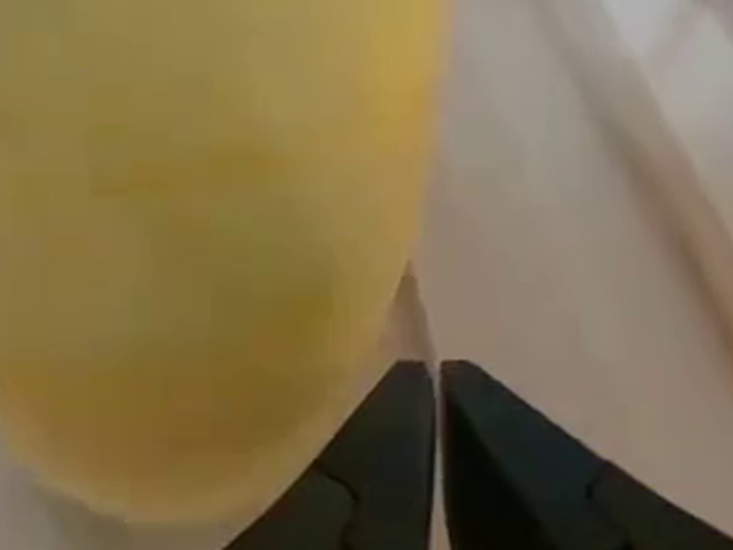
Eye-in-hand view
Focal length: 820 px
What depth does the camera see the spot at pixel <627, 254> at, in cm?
Looks like 21.4 cm.

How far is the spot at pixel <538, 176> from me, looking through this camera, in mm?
225 mm.

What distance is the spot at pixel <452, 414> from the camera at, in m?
The camera is 0.089 m from the spot at pixel <452, 414>.

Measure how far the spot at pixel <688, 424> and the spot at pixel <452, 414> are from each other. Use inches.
About 4.6 in apart.

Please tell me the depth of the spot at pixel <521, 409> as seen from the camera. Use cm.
Approximately 8.9 cm.

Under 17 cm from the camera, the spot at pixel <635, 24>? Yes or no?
no

